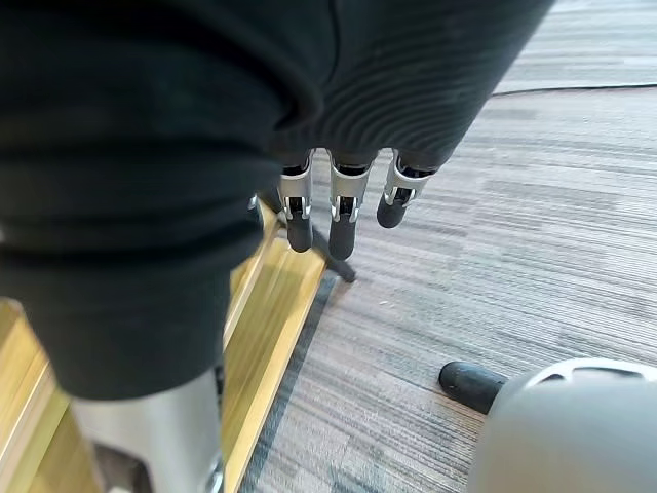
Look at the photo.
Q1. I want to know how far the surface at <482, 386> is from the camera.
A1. 482 mm.

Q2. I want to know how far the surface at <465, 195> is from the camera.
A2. 618 mm.

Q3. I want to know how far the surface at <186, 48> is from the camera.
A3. 35 mm.

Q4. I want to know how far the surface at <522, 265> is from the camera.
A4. 534 mm.

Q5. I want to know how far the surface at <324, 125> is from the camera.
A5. 63 mm.

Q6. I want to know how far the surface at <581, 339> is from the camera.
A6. 469 mm.

